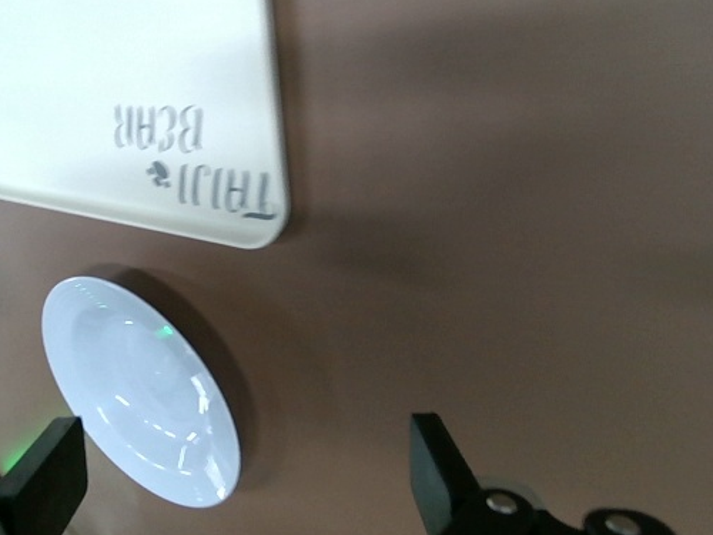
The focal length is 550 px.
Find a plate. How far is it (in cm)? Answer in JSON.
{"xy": [147, 398], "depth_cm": 48.3}
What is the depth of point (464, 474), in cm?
11.7
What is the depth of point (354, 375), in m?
0.351
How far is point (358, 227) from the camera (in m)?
0.307
